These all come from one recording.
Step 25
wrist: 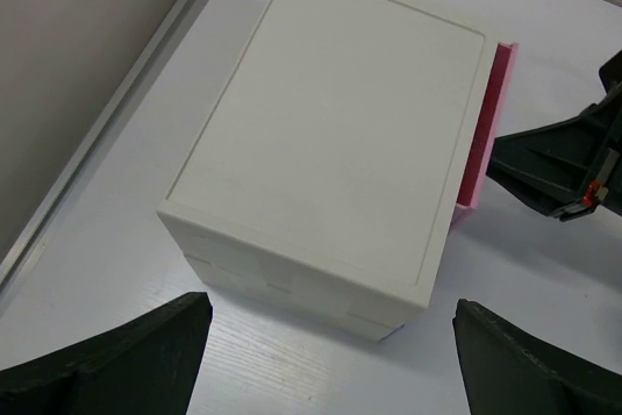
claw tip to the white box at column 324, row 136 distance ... 17.1 cm
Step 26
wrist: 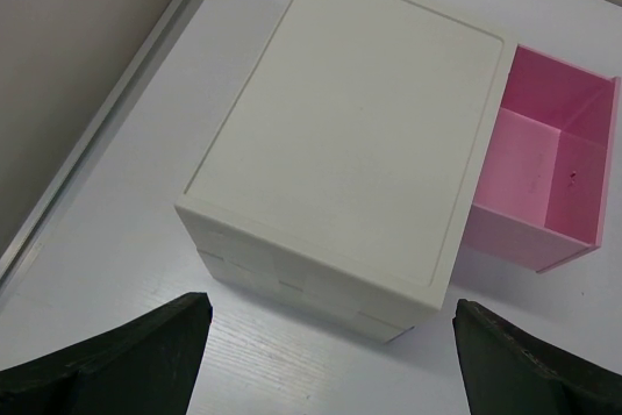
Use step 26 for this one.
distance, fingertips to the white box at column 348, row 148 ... 16.6 cm
